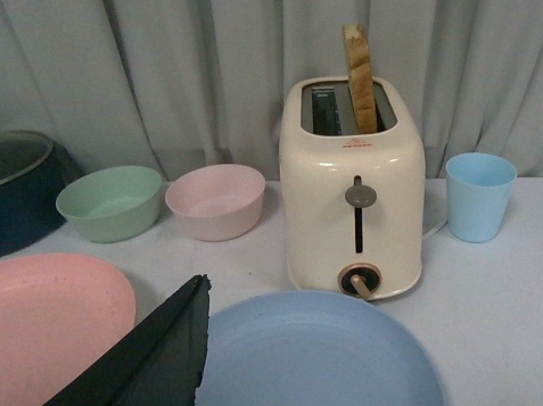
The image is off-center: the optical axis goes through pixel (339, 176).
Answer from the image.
**Question:** What is the 3D position of the toaster relative to the camera, given as x, y, z in centimetres with axes x right, y down, z forward?
**Answer:** [1.1, 0.9, 35.8]

